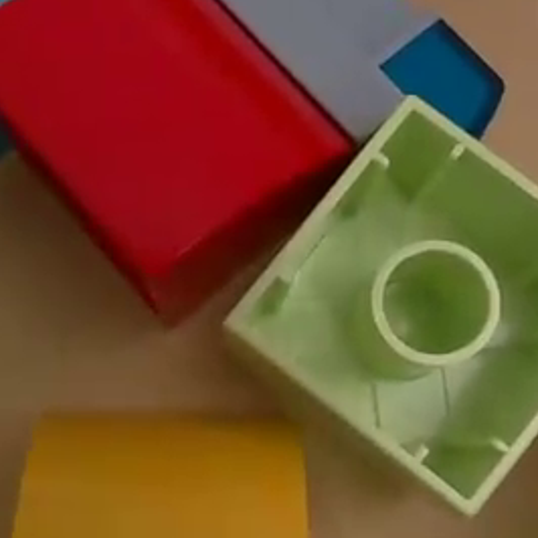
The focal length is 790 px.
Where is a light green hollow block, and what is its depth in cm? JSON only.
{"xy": [443, 302], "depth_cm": 8.8}
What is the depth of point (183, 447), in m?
0.089
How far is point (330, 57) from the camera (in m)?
0.092
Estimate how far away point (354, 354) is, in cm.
9.2
